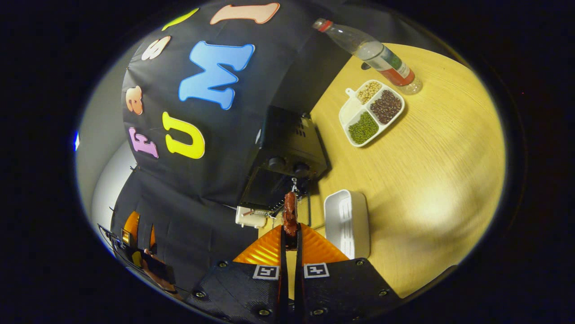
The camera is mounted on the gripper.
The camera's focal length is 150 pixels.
Give me the depth of the electric oven at (287,157). (Unit: inches)

12.3

Work out how far the spot at pixel (288,249) is from the camera's viewpoint. (Unit: inches)

4.3

Is it the case that the spot at pixel (370,152) is closer to the camera than the spot at pixel (377,225)? (yes/no)

No

Nearer to camera: the spot at pixel (377,198), or the spot at pixel (205,139)?

spot at pixel (377,198)

I'd like the distance from the camera to the spot at pixel (368,160). (Unit: inches)

9.8

Is it more than 3.9 inches from the camera to the spot at pixel (345,226)? (yes/no)

Yes

I'm wondering how far the spot at pixel (370,152) is from the electric oven at (287,157). (Unit: inches)

6.9

